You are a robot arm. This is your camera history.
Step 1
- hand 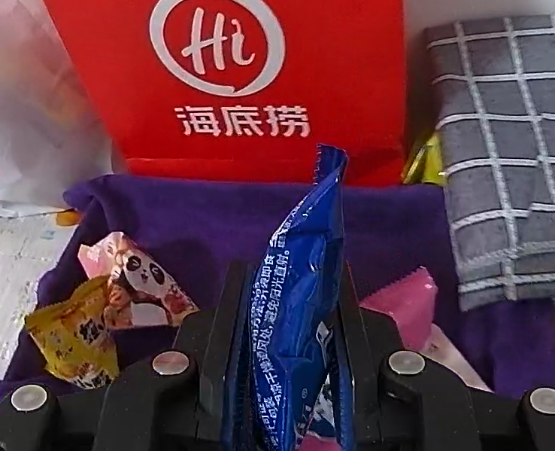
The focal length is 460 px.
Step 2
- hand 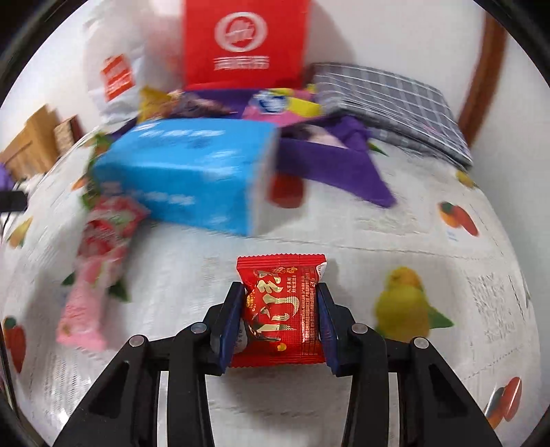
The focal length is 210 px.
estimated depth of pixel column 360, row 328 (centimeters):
7.4
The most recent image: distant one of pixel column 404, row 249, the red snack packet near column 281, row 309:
pixel column 404, row 249
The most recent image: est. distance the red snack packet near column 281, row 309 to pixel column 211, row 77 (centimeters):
41.5
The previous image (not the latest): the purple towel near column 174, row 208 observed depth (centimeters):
36.4
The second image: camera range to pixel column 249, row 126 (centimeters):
15.3
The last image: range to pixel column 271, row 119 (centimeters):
19.7
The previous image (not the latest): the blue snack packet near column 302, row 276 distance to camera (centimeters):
9.7
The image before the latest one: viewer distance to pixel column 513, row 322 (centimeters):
24.6
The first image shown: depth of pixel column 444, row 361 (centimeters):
25.5
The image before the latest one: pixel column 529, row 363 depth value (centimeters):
22.5
